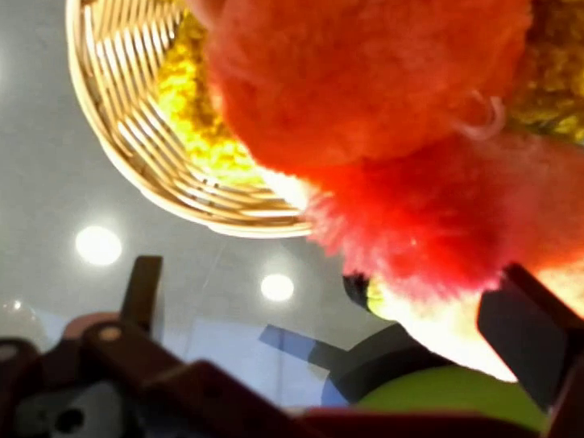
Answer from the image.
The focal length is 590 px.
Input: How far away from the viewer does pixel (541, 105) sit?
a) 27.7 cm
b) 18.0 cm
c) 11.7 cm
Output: b) 18.0 cm
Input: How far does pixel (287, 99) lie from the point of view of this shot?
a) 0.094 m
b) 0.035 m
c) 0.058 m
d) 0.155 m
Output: d) 0.155 m
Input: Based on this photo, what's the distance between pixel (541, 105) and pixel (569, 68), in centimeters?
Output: 1.2 cm
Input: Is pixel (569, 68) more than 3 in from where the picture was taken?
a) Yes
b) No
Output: a) Yes
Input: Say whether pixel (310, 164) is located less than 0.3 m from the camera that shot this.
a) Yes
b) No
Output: a) Yes
